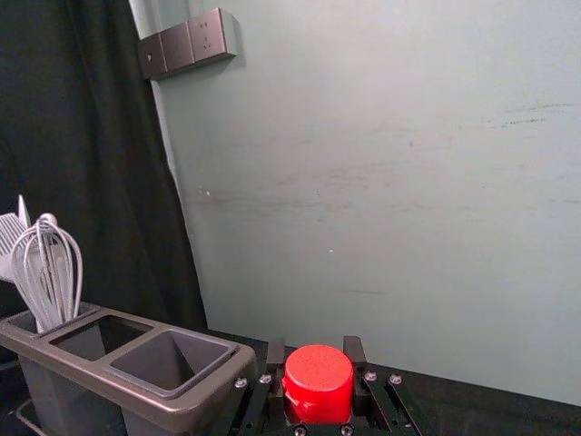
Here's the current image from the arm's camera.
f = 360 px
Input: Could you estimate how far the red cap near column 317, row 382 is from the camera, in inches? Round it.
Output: Approximately 5 inches.
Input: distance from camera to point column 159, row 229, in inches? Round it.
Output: Roughly 36 inches.
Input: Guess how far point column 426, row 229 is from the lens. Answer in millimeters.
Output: The camera is 662 millimeters from point column 426, row 229.
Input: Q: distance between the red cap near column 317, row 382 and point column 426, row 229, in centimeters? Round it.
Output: I'd say 58 centimeters.
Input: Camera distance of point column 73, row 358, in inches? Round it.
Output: Approximately 9 inches.
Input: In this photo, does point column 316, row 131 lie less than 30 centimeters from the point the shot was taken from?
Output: No
